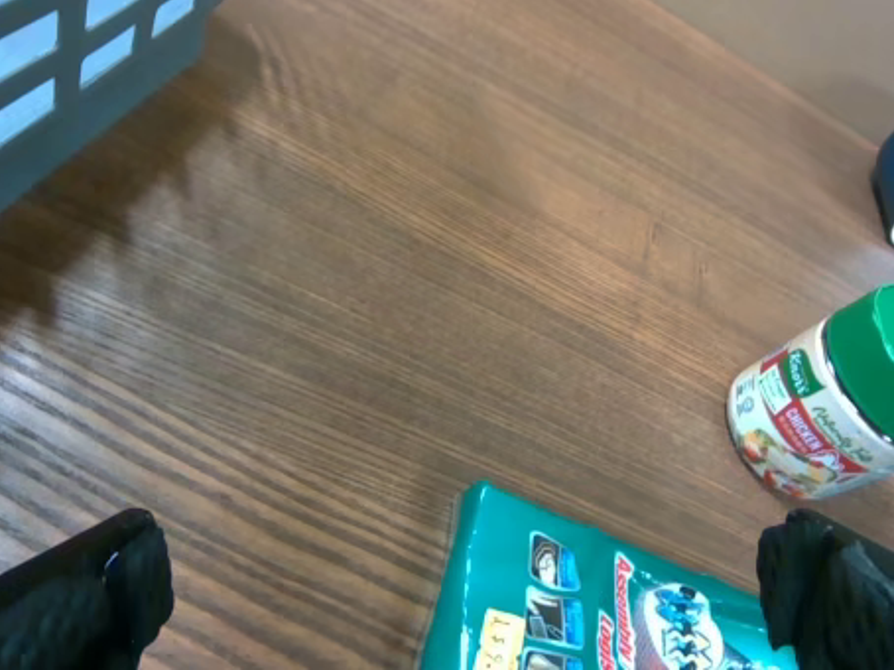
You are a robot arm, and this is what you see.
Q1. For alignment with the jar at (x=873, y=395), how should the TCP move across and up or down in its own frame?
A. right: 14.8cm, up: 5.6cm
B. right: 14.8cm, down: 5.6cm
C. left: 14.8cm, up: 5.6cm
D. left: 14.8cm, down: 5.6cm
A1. B

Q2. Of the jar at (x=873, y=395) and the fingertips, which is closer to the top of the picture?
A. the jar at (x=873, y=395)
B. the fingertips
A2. A

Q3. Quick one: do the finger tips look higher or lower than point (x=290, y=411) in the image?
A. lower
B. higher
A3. A

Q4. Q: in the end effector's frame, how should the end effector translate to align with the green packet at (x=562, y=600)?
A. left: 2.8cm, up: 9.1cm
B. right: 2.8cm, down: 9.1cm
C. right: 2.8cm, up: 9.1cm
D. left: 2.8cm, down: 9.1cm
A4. B

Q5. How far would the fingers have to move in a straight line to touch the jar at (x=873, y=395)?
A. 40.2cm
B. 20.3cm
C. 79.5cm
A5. B

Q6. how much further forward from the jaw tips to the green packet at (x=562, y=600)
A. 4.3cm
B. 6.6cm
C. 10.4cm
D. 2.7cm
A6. B

